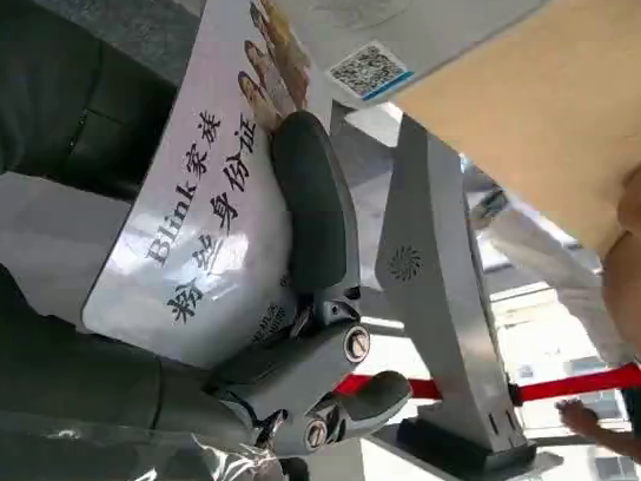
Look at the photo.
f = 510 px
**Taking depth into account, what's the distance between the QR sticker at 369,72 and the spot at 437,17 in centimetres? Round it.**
about 3 cm

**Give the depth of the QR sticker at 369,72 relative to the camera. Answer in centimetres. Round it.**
about 18 cm

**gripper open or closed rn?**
Looks open.

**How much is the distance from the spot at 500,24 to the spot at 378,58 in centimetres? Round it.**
about 4 cm

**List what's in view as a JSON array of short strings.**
["black and grey robot gripper", "printed card with Chinese text", "QR code sticker", "tan cardboard-like panel", "grey post with a round swirl logo", "red barrier strap", "clear plastic wrap", "person's hand", "windows"]

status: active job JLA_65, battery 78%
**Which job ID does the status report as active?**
The active job is JLA_65.

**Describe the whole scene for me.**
A dark robot gripper is by a glossy pale card printed with Chinese text and pictures of people, and the view is turned sideways. Behind it are a grey post with a swirl logo and a red strap, with bright windows beyond. A tan panel and a QR sticker are near the top, and someone's hand shows at the right edge.

